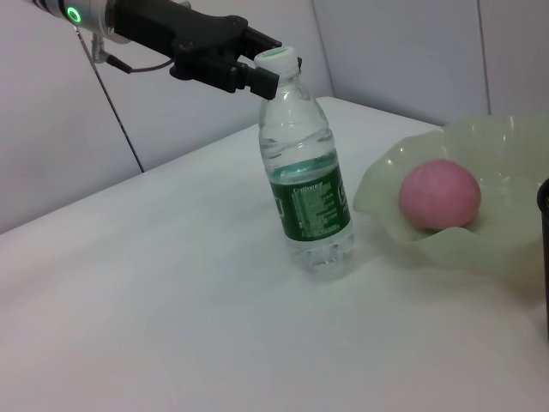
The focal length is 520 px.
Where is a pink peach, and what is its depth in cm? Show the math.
Pixel: (440, 193)
Edge pixels: (399, 194), (480, 194)
Apparent span = 480 - 399 = 81 px
Physical span ~ 6.6 cm
Depth = focal length * physical span / apparent span = 520 * 6.6 / 81 = 42.4 cm
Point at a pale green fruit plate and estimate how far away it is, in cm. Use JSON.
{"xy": [507, 249], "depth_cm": 34.2}
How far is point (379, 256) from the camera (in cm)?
45.9
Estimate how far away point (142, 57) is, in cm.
77.8
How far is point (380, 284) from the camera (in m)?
0.425
